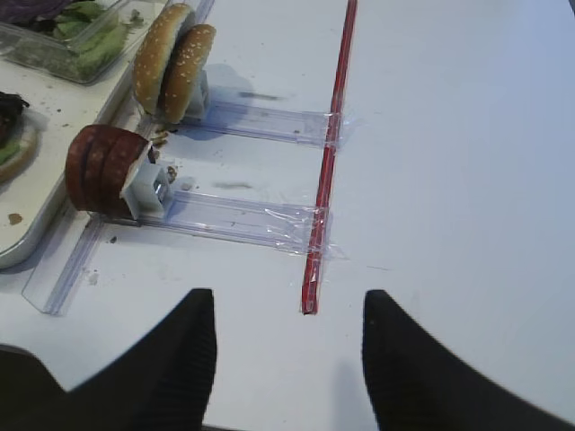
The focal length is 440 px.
Q: From the camera's view, does putting your hand on the right side of the bun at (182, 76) and pushing move the bun toward the red strip? Format: JSON
A: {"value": "no"}
Q: Which of the red strip or the bun sits with a smaller gap to the image's lower border? Format: JSON
A: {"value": "the red strip"}
Q: If a wipe transition reveals the image starting from the right edge, is the gripper revealed after or before the bun? Format: JSON
A: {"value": "before"}
